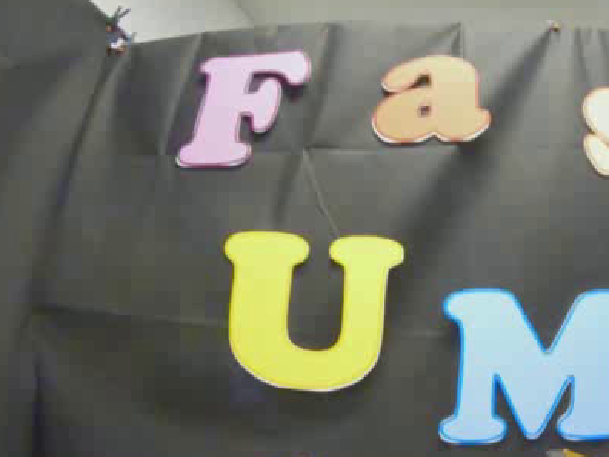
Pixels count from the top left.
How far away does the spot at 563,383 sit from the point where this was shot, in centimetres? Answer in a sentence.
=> In camera coordinates, the spot at 563,383 has a depth of 73.3 cm.
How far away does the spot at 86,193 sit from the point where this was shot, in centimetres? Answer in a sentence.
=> In camera coordinates, the spot at 86,193 has a depth of 119.3 cm.
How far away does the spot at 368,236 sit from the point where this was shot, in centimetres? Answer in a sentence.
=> In camera coordinates, the spot at 368,236 has a depth of 95.1 cm.
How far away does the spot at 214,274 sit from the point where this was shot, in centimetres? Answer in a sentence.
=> In camera coordinates, the spot at 214,274 has a depth of 101.9 cm.
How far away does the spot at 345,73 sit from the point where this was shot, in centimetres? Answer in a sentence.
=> In camera coordinates, the spot at 345,73 has a depth of 112.8 cm.
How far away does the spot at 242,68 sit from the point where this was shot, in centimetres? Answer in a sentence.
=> In camera coordinates, the spot at 242,68 has a depth of 121.5 cm.
